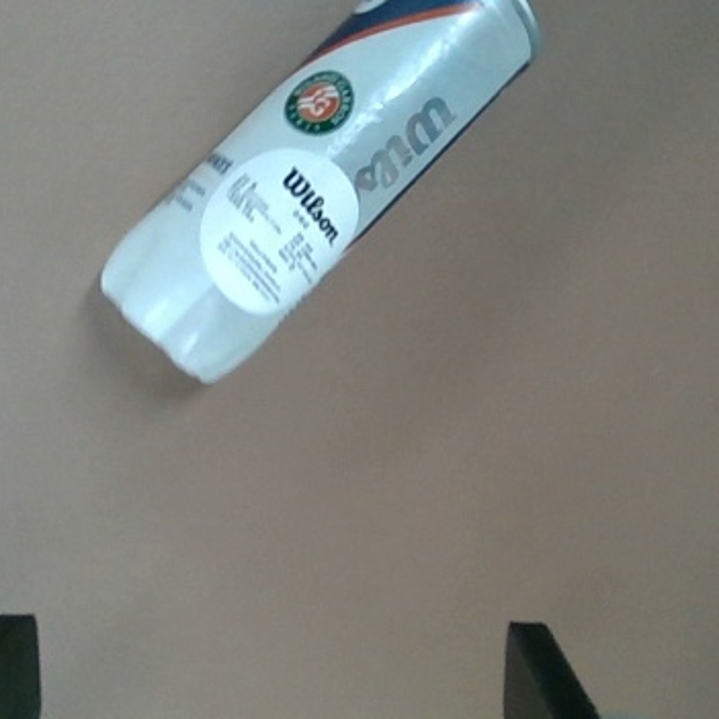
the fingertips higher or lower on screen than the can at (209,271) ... lower
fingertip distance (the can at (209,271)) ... 192 mm
